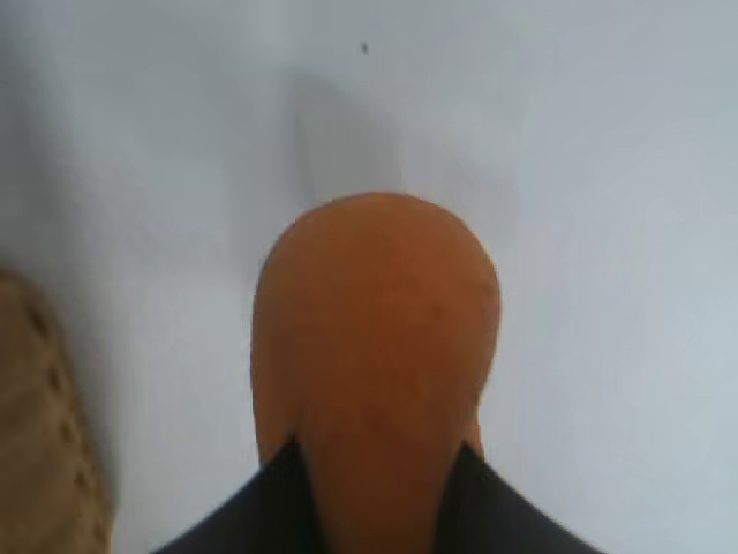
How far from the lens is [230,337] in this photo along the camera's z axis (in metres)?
0.21

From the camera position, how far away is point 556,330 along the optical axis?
195 mm

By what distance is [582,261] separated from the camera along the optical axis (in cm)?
18.8

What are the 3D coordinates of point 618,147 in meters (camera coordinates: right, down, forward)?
(0.073, -0.035, 0.178)

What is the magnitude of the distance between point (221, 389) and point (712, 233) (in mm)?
170

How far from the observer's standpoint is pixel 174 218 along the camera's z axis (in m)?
0.20

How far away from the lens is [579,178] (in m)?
0.18

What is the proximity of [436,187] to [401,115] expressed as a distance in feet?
0.08

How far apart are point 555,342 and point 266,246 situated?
101mm

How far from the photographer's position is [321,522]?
69mm

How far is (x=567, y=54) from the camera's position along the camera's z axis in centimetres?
17.3

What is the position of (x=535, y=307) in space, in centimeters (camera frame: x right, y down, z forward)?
(5.3, 1.4, 19.3)

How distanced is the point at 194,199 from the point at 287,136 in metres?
0.04

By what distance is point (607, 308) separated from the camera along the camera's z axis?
191 millimetres

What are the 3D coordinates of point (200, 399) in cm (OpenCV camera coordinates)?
(-6.3, 5.0, 21.7)

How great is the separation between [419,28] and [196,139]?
0.257 ft

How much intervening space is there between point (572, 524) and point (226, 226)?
15.9 centimetres

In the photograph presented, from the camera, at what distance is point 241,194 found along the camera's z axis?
19.5 centimetres
